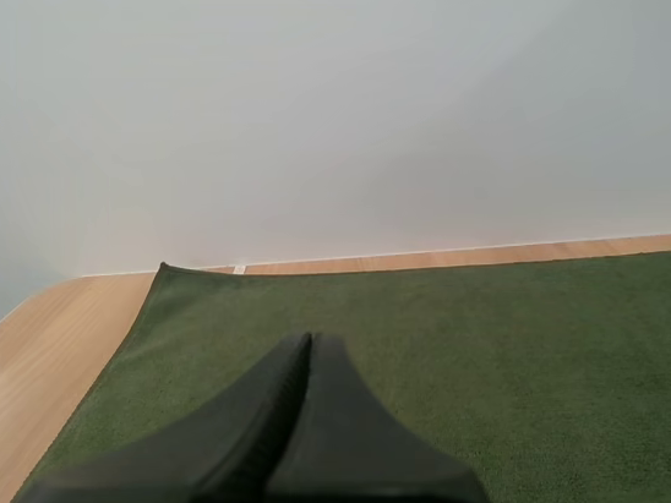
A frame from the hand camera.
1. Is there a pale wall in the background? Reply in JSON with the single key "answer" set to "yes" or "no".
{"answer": "yes"}
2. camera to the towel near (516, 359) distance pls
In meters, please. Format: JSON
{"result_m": 0.334}
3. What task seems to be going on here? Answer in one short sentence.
The gripper seems to be handling or flattening a green cloth.
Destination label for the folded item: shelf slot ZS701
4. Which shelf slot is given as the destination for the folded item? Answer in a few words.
Shelf slot ZS701
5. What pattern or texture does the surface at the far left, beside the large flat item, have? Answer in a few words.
light wood grain
